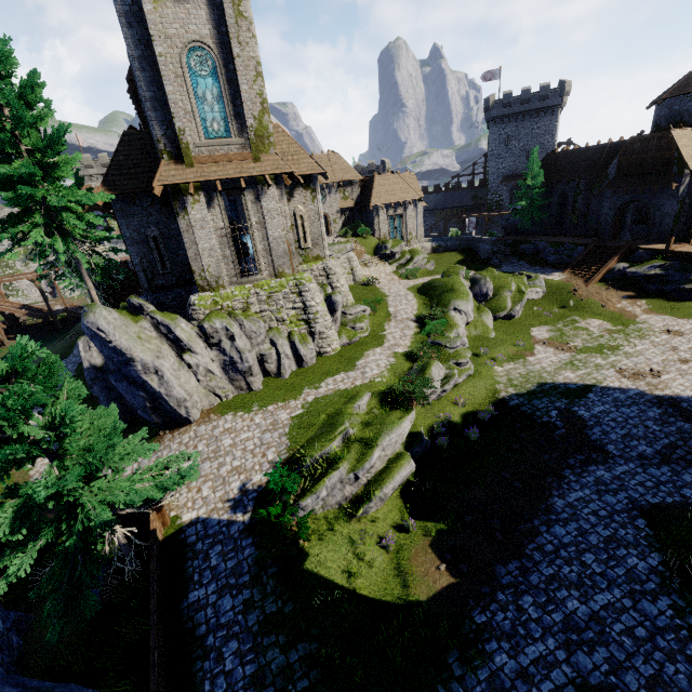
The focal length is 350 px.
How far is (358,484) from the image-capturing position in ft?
44.4

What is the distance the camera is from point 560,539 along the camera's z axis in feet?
39.3

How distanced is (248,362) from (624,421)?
18.9 metres

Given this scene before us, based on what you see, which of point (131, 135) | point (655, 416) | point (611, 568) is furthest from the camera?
point (131, 135)

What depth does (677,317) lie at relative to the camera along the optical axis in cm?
2612

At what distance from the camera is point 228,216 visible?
68.4ft

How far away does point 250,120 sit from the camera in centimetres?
1758

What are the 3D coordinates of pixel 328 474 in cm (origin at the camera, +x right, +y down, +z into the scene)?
(-66, 471, 1273)

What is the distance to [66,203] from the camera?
16859 mm

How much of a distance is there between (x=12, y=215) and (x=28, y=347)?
1098cm

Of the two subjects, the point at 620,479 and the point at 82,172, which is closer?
the point at 620,479

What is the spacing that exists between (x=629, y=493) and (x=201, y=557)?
52.6 feet

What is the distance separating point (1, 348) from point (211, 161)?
45.0 metres

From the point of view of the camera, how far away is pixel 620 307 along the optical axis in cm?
2845

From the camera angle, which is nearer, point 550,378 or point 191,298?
point 191,298

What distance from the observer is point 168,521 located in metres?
12.9

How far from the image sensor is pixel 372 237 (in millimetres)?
41719

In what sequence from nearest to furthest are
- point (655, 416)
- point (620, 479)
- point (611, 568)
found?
1. point (611, 568)
2. point (620, 479)
3. point (655, 416)

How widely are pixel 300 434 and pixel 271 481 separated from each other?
350cm

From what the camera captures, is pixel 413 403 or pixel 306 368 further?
pixel 306 368

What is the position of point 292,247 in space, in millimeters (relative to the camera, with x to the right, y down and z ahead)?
(-3217, -5947, 20797)

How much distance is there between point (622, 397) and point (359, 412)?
14002 millimetres

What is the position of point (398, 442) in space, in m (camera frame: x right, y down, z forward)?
(2.30, 4.24, 15.16)
